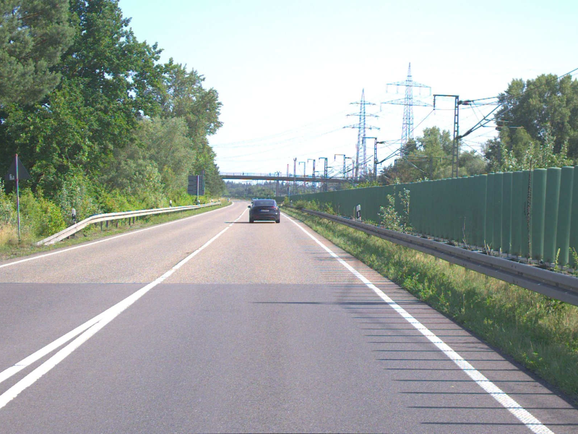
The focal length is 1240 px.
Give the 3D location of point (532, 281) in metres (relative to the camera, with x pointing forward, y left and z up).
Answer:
(15.48, -3.04, -0.80)

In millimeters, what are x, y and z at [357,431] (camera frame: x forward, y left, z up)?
(8142, -449, -1397)

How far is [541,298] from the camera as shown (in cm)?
1607

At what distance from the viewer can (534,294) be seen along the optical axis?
16.8 metres

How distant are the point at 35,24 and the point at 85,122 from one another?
58.5ft

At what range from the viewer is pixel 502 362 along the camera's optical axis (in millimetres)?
11605

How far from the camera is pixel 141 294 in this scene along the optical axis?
18724mm

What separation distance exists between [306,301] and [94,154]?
41147mm

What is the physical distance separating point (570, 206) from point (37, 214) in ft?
110

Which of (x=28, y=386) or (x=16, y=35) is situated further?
(x=16, y=35)

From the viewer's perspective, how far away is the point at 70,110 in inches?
2191

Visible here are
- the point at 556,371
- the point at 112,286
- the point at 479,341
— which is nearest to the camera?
the point at 556,371

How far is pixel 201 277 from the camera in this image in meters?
22.9

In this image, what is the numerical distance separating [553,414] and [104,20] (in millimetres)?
52654

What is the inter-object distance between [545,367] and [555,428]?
2.55m

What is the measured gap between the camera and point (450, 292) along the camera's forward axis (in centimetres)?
1787

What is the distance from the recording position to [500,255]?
1970cm

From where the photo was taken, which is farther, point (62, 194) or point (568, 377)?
point (62, 194)

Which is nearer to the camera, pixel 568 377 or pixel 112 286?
pixel 568 377

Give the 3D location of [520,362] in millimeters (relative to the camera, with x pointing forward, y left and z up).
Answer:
(11537, -2157, -1345)

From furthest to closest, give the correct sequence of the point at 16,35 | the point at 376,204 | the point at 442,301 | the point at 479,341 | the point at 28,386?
the point at 376,204
the point at 16,35
the point at 442,301
the point at 479,341
the point at 28,386

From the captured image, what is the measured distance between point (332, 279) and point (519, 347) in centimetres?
1045

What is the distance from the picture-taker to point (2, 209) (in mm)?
41887
